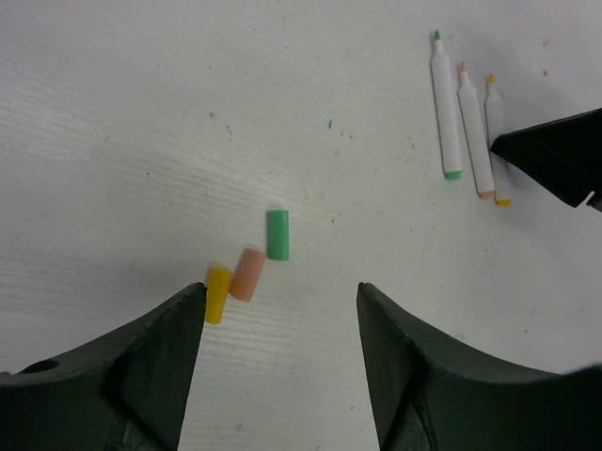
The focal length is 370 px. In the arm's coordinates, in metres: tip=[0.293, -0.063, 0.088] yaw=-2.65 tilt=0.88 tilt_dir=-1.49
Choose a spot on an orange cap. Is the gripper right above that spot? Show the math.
Orange cap: pixel (254, 258)
Spot straight below the gripper: (233, 262)
Offset right in the picture ≈ 0.011 m
Offset up in the picture ≈ 0.002 m
Picture right, in the arm's axes = (cos(yaw), sin(yaw)) = (cos(-2.65), sin(-2.65)) = (-0.882, -0.472)
Picture up, in the arm's axes = (-sin(yaw), cos(yaw)) = (0.472, -0.882)
Move = offset right * picture right + offset up * picture up = 0.011 * (-0.882, -0.472) + 0.002 * (0.472, -0.882) = (-0.009, -0.007) m
Target = tip + move = (0.293, -0.063) + (-0.009, -0.007) = (0.284, -0.070) m
Distance to move = sqrt((-0.009)^2 + (-0.007)^2) = 0.011 m
Lined up (within 0.02 m)? 0.011 < 0.02, so yes
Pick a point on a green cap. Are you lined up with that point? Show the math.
Green cap: pixel (277, 216)
Spot straight below the gripper: (233, 262)
Offset right in the picture ≈ 0.025 m
Offset up in the picture ≈ 0.027 m
Picture right, in the arm's axes = (cos(yaw), sin(yaw)) = (cos(-2.65), sin(-2.65)) = (-0.882, -0.472)
Picture up, in the arm's axes = (-sin(yaw), cos(yaw)) = (0.472, -0.882)
Move = offset right * picture right + offset up * picture up = 0.025 * (-0.882, -0.472) + 0.027 * (0.472, -0.882) = (-0.009, -0.036) m
Target = tip + move = (0.293, -0.063) + (-0.009, -0.036) = (0.284, -0.099) m
Distance to move = sqrt((-0.009)^2 + (-0.036)^2) = 0.037 m
Lined up (within 0.02 m)? 0.037 >= 0.02, so no
